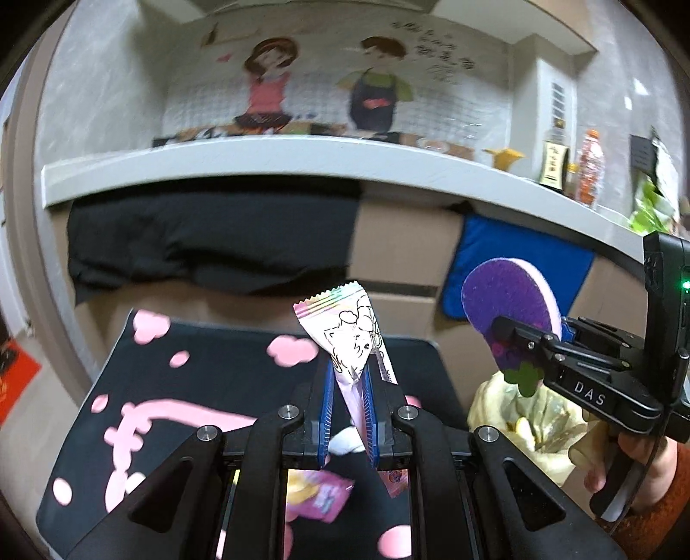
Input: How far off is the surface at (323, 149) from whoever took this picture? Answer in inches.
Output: 12.3 in
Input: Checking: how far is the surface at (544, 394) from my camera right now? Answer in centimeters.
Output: 38.3 cm
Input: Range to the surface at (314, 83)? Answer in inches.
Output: 28.0 in
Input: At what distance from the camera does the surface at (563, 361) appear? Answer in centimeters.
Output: 10.4 cm
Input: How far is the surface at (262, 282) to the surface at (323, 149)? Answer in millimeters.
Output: 208 mm
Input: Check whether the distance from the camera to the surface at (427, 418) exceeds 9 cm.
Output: no
